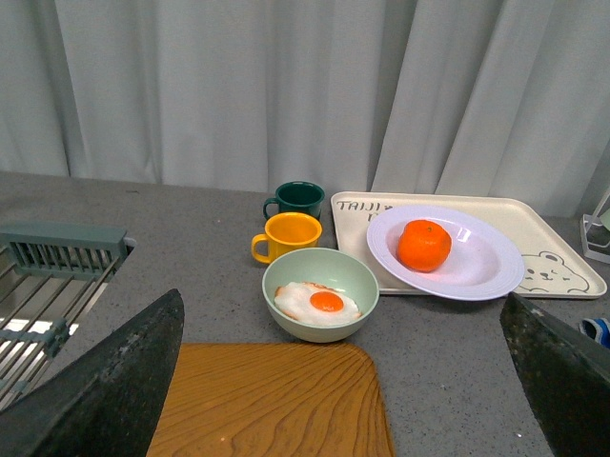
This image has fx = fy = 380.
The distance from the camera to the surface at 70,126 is 71.0 centimetres.
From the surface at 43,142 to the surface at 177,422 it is 63.6 centimetres.
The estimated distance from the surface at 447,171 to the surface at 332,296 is 37.1 centimetres.
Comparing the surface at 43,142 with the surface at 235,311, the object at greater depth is the surface at 43,142.
